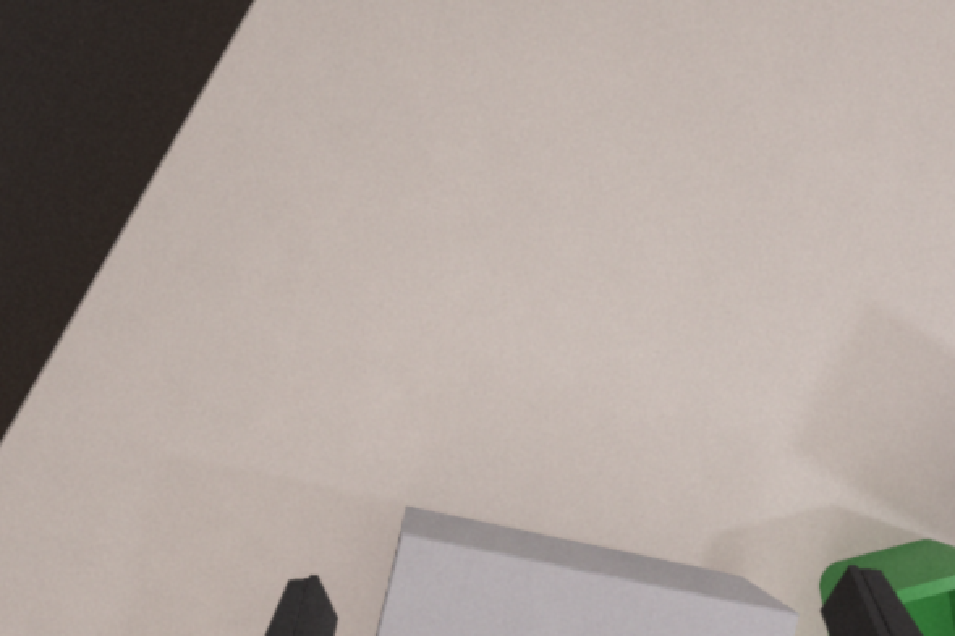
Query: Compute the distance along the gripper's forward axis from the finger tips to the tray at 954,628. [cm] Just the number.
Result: 7.4
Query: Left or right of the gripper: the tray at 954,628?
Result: right
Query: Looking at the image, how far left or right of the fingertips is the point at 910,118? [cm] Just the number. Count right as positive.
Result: +17.3
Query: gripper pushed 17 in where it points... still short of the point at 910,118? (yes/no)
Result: no
